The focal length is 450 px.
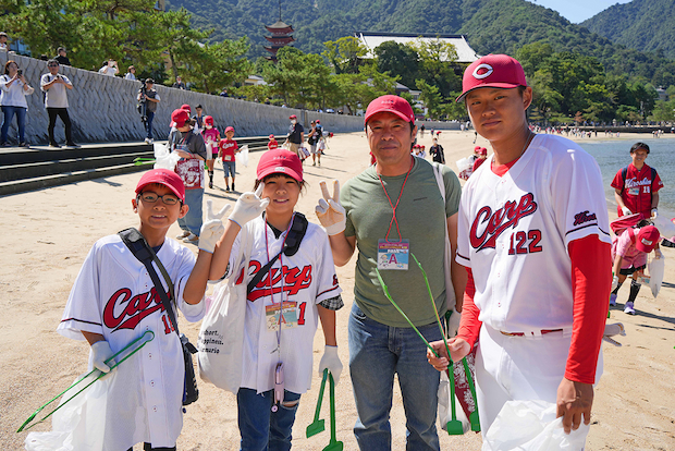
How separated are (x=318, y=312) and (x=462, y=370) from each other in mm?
781

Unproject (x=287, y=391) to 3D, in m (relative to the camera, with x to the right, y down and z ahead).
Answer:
(-0.25, 0.83, 2.24)

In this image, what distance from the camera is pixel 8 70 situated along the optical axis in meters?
9.84

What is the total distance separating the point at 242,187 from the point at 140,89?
18.3 ft

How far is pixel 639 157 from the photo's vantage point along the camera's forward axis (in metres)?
5.93

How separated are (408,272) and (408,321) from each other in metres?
0.32

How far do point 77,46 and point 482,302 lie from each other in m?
21.2

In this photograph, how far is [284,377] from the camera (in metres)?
2.21

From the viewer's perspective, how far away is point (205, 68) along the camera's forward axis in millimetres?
30984

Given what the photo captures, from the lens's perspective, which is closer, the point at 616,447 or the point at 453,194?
the point at 453,194

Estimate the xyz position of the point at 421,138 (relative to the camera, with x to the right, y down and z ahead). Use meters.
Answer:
(9.86, -10.11, 52.56)

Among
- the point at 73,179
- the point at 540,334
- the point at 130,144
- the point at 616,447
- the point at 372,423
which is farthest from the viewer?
the point at 130,144

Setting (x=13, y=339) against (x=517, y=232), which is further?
(x=13, y=339)

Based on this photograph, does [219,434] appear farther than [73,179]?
No

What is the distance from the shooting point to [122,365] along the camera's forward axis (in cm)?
199

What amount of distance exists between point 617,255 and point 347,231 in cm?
495

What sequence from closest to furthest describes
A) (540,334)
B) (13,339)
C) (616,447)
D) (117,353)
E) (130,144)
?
(540,334)
(117,353)
(616,447)
(13,339)
(130,144)

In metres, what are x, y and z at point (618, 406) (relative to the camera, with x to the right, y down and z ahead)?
(2.29, 1.48, 3.67)

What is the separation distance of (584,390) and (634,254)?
542cm

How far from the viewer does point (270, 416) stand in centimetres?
225

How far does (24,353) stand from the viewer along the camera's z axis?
3965 millimetres

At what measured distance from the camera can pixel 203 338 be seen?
2.16 m

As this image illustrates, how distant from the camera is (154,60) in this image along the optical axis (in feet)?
83.7
